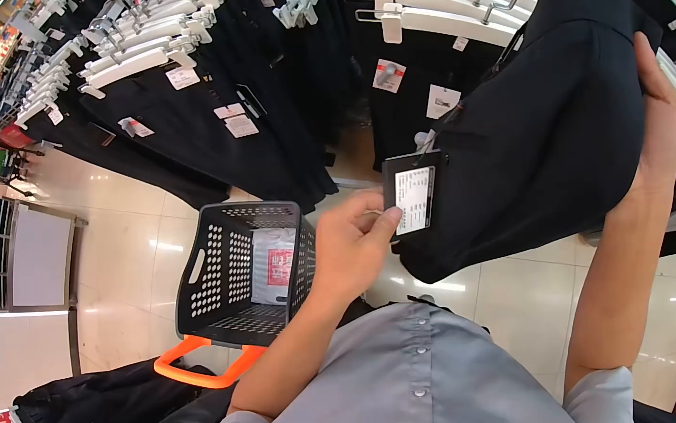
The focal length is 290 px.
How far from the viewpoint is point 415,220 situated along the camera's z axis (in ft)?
0.979

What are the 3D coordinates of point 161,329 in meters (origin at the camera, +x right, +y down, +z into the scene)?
(-1.114, 0.708, 1.476)

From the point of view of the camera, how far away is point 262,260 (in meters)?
1.349

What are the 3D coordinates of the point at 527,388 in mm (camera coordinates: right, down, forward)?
(187, 167, 201)

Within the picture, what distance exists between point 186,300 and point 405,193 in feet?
2.804

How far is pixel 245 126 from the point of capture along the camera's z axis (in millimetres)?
567

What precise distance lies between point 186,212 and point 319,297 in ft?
5.132

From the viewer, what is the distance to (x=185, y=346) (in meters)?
0.664

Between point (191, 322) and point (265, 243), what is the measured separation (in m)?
0.591

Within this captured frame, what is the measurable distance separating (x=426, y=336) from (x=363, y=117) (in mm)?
1204

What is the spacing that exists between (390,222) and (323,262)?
0.072m

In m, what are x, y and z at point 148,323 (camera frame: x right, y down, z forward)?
(-1.228, 0.689, 1.489)

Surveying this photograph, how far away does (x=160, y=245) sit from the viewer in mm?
1540

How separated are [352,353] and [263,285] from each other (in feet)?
3.392

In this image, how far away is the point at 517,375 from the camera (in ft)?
0.757

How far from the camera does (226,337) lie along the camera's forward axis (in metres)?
0.810

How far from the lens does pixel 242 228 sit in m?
1.260

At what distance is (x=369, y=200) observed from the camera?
0.271 m
